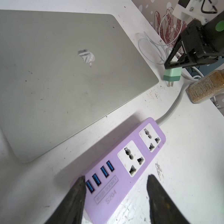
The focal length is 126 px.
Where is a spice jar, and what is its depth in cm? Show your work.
Location: (212, 85)
Opposite edges: (209, 73), (219, 93)
Size in the image = √((219 − 209)² + (93 − 73)²) = 22 px
Real size ≈ 5.5 cm
Distance from the camera = focal length × real size ÷ size in the image = 126 × 5.5 ÷ 22 = 31.5 cm
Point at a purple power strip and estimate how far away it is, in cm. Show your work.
Location: (130, 161)
Opposite edges: (102, 155), (136, 180)
Size in the image = √((136 − 102)² + (180 − 155)²) = 42 px
Real size ≈ 5.4 cm
Distance from the camera = focal length × real size ÷ size in the image = 126 × 5.4 ÷ 42 = 16.2 cm
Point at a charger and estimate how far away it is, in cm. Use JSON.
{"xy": [171, 74], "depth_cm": 29.3}
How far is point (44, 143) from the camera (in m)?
0.15
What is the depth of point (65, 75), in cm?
19.5
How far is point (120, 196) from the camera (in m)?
0.14
